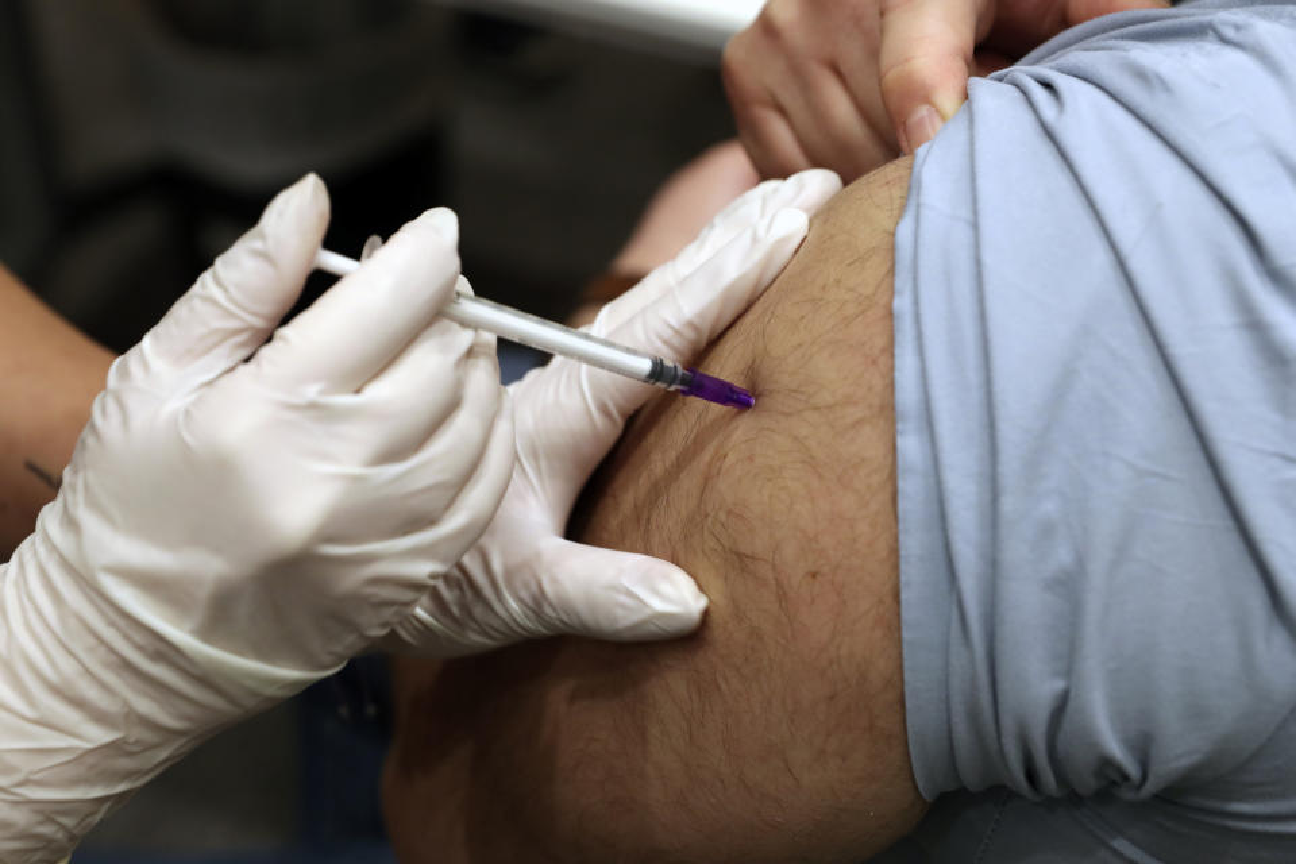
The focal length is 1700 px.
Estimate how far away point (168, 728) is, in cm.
43.0
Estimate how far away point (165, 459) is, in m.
0.406
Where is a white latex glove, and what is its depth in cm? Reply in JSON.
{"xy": [587, 429], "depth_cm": 46.3}
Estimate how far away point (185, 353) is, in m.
0.420
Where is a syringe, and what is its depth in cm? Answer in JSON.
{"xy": [570, 342], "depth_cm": 42.6}
